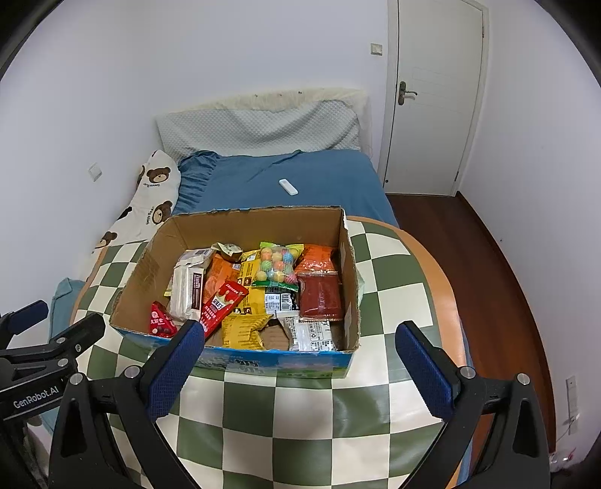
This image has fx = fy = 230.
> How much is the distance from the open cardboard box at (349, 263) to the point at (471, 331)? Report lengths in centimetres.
132.6 cm.
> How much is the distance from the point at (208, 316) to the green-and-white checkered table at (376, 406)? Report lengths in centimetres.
28.4 cm.
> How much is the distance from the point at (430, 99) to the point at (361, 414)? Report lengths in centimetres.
198.9 cm.
